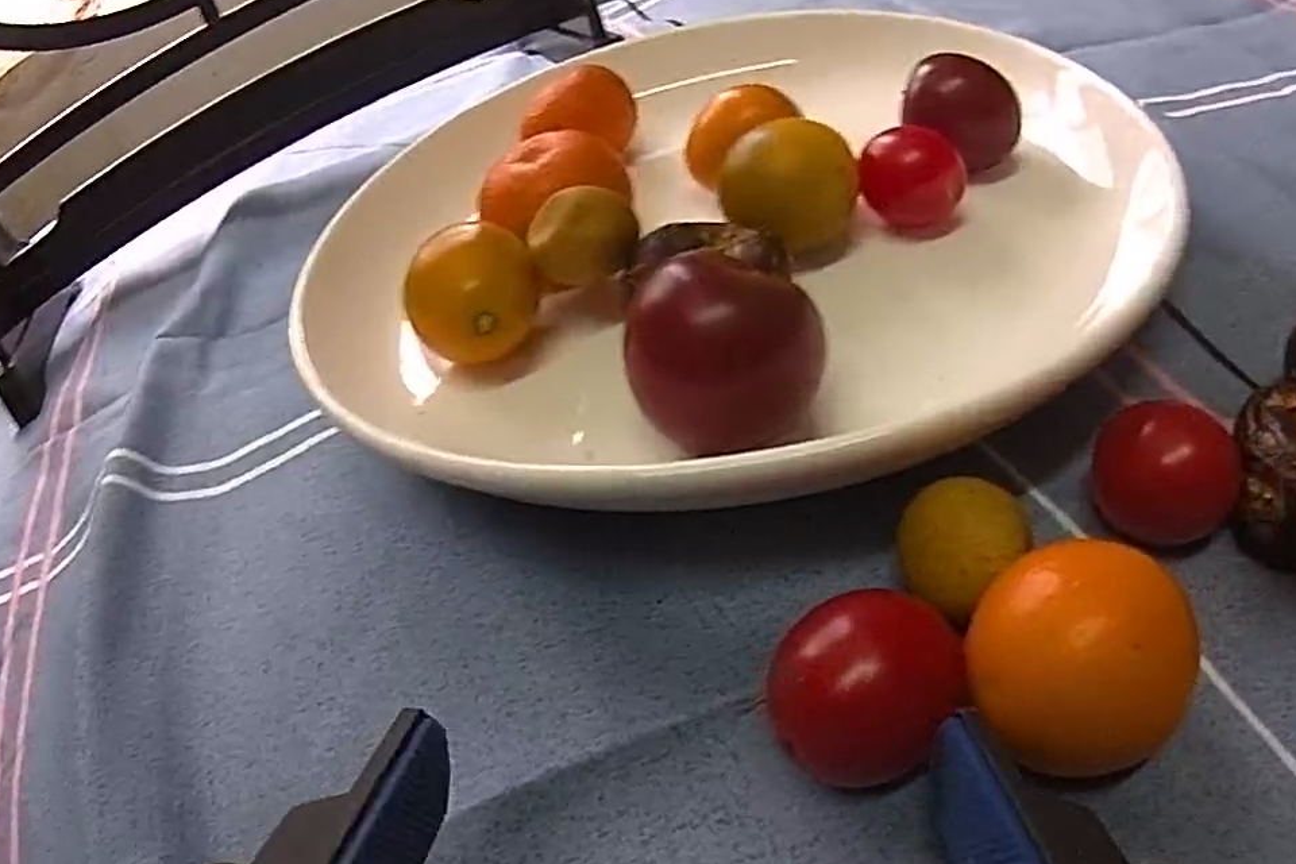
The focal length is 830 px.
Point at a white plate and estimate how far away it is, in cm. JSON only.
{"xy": [949, 335], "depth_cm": 18.9}
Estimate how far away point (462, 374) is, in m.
0.213
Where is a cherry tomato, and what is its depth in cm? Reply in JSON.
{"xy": [867, 677], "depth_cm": 11.8}
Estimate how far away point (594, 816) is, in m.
0.135
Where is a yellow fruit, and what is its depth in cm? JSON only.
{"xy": [791, 170], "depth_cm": 19.9}
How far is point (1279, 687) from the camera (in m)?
0.120
